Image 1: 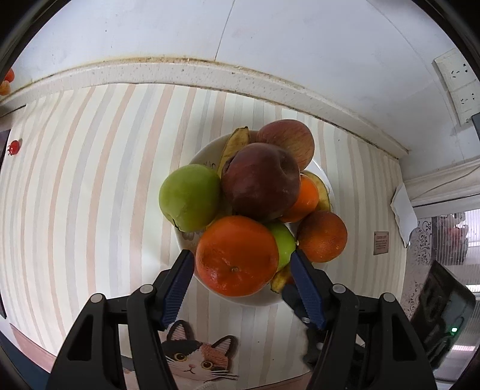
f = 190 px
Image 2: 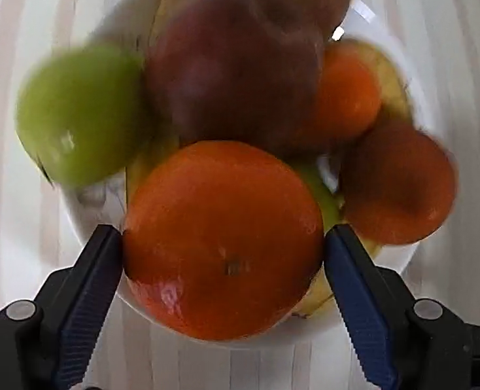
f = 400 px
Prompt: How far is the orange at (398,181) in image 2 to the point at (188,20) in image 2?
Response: 0.101 m

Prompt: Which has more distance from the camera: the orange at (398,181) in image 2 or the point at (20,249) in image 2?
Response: the point at (20,249) in image 2

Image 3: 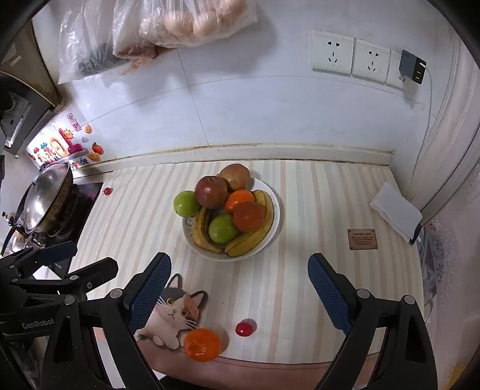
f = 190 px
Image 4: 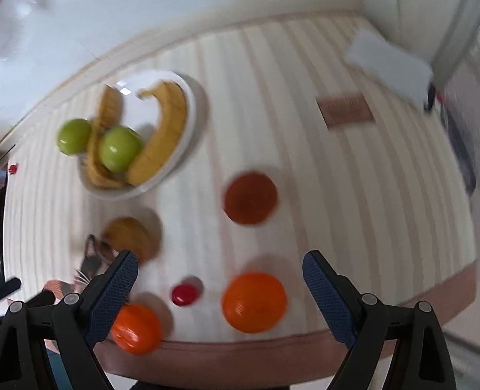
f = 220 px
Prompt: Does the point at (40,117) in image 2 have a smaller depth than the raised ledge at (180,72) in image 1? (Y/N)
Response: Y

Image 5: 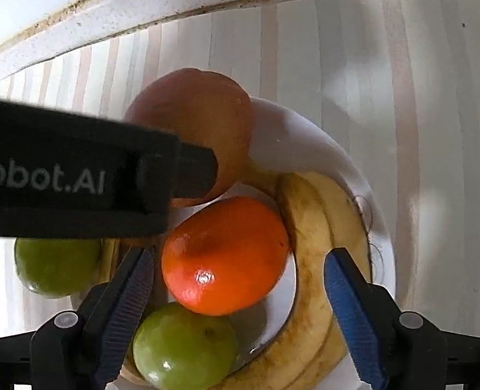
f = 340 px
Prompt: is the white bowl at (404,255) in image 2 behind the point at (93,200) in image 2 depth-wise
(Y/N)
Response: Y

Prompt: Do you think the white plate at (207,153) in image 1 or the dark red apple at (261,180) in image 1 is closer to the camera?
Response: the dark red apple

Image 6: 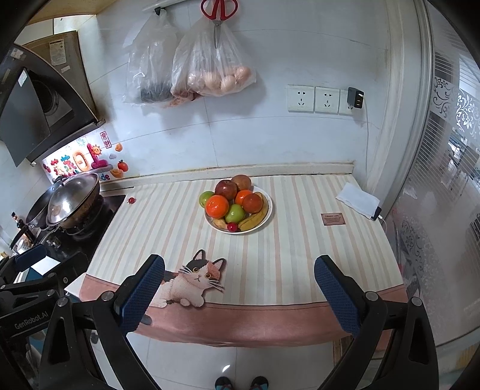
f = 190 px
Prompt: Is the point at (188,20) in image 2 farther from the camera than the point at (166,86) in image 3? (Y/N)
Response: N

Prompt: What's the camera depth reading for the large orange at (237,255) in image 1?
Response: 0.116 m

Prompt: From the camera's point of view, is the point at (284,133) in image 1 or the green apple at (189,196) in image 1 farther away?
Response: the point at (284,133) in image 1

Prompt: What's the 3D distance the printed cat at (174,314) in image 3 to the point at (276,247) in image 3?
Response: 0.251 m

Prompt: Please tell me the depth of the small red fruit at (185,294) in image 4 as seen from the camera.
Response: 0.214 m

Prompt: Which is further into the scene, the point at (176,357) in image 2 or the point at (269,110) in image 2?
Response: the point at (176,357) in image 2

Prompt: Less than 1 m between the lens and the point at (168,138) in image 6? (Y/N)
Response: Y

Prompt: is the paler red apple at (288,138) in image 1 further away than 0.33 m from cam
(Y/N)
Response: N

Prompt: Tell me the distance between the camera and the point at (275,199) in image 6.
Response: 0.610 m

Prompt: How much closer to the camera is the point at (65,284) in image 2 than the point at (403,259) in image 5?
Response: 0.085 m

